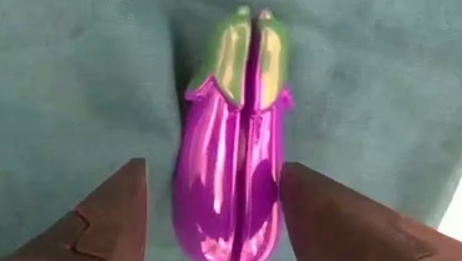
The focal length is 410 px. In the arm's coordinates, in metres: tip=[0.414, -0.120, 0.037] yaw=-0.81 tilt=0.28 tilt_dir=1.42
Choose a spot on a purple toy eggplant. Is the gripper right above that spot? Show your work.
Purple toy eggplant: at (231, 181)
Going straight down, the gripper lands at: (211, 175)
Error right in the picture ≈ 0.005 m
Error up in the picture ≈ -0.002 m
Picture right, in the arm's axes = (cos(yaw), sin(yaw)) = (cos(-0.81), sin(-0.81)) = (0.689, -0.724)
Picture up, in the arm's axes = (-sin(yaw), cos(yaw)) = (0.724, 0.689)
Move = error right · picture right + error up · picture up = 0.005 · (0.689, -0.724) + (-0.002) · (0.724, 0.689) = (0.002, -0.005) m
Goal = tip + move = (0.414, -0.120) + (0.002, -0.005) = (0.416, -0.125) m
Distance to move = √(0.002² + (-0.005)²) = 0.005 m
Lined up (within 0.02 m)? 0.005 < 0.02, so yes
